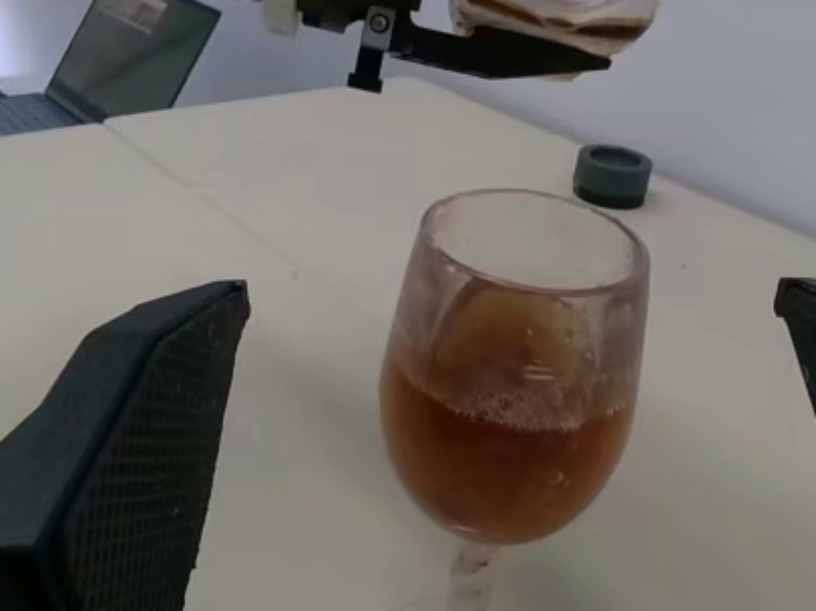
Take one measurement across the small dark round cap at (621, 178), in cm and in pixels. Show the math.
Real size ≈ 5.9 cm
Opposite edges: (575, 169), (648, 184)
Size in pixels = √((648 - 575)² + (184 - 169)²) = 75 px
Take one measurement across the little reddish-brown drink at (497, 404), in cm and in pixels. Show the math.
Real size ≈ 5.8 cm
Opposite edges: (435, 330), (583, 507)
Size in pixels = √((583 - 435)² + (507 - 330)²) = 231 px
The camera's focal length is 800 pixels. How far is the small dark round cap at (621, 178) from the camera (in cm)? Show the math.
Distance from the camera = focal length × real size / size in pixels = 800 × 5.9 / 75 = 62.9 cm
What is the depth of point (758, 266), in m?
0.571
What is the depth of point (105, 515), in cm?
6.3
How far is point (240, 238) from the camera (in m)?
0.535
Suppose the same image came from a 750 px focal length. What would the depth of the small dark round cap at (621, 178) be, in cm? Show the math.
Distance from the camera = focal length × real size / size in pixels = 750 × 5.9 / 75 = 59.0 cm
